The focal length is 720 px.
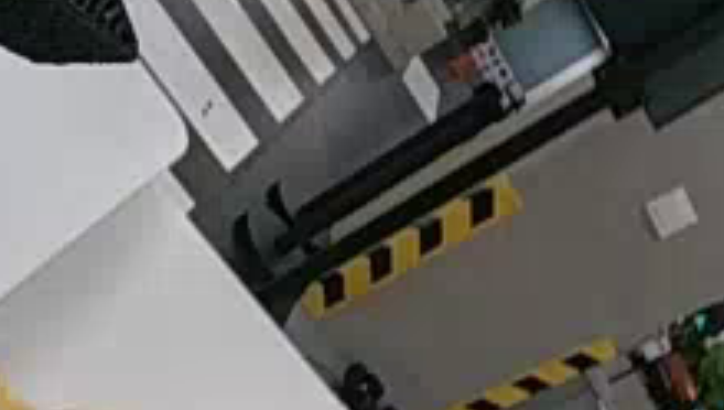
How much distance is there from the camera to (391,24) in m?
6.946

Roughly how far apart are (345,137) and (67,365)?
11.715 ft

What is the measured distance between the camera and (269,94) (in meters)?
3.248

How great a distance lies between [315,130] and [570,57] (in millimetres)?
11151

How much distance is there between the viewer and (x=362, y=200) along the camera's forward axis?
7.502ft

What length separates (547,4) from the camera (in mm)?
13518

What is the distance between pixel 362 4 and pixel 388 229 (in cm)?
530.9

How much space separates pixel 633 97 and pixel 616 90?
34 millimetres

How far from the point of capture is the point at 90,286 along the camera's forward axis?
46.8 centimetres

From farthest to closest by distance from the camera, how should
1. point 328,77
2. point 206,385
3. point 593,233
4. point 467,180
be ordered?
1. point 328,77
2. point 593,233
3. point 467,180
4. point 206,385

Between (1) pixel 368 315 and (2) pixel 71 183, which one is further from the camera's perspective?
(1) pixel 368 315

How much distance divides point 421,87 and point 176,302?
7.038 metres

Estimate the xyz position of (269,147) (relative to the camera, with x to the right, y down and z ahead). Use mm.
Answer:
(-367, -228, 2942)

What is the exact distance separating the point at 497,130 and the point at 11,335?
2515 mm

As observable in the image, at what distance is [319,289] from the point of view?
7.899 feet

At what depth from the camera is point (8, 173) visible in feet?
1.320

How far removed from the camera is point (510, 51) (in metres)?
13.808

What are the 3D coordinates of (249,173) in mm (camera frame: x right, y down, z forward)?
(-399, -109, 2625)

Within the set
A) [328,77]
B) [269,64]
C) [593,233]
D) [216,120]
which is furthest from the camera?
[328,77]

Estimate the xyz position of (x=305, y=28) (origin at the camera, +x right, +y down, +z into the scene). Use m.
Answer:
(-0.325, -1.040, 4.372)

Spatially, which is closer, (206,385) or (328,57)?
(206,385)

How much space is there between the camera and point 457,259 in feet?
7.543

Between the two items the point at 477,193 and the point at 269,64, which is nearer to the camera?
the point at 477,193
